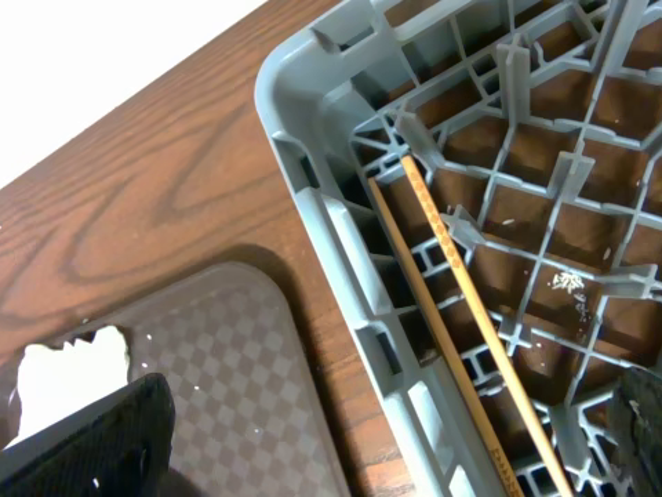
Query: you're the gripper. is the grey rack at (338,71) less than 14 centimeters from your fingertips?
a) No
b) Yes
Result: a) No
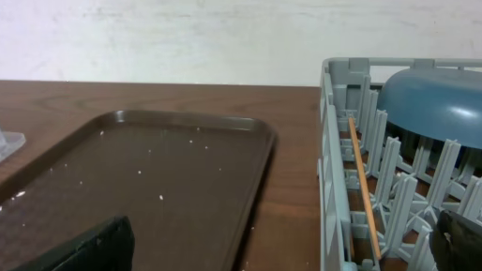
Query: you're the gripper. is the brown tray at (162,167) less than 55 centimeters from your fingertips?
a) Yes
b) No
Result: a) Yes
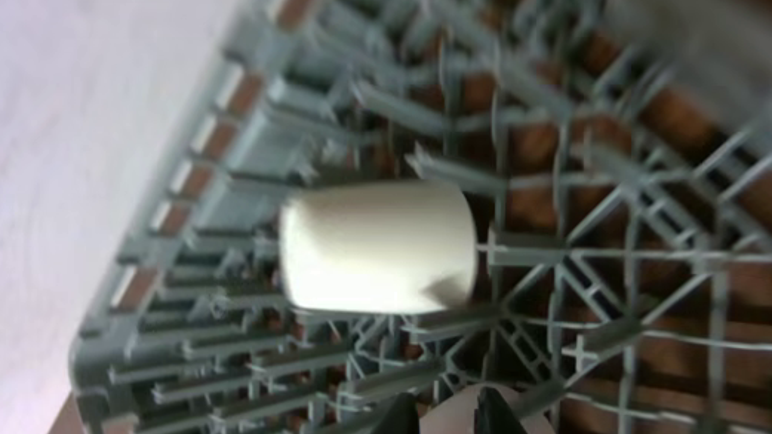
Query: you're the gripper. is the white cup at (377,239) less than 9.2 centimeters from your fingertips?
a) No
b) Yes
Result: a) No
